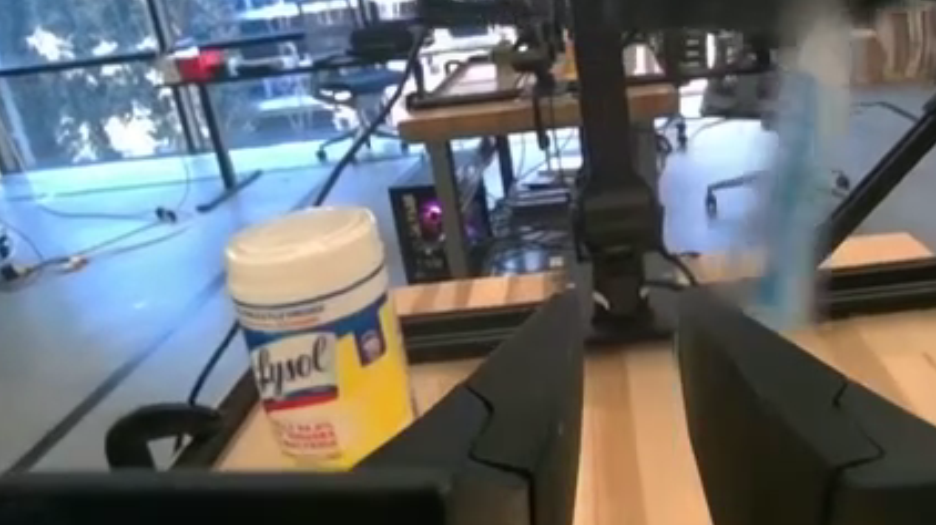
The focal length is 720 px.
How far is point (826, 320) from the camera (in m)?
0.71
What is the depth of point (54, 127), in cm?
483.2
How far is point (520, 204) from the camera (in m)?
3.04
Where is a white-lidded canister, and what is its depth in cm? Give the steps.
Pixel: (307, 271)
Endpoints: (252, 354), (397, 324)
Size in pixels = sqrt((397 - 252)^2 + (354 - 324)^2) = 148 px
Real size: about 9.7 cm
Depth = focal length * real size / size in pixels = 720 * 9.7 / 148 = 47.2 cm
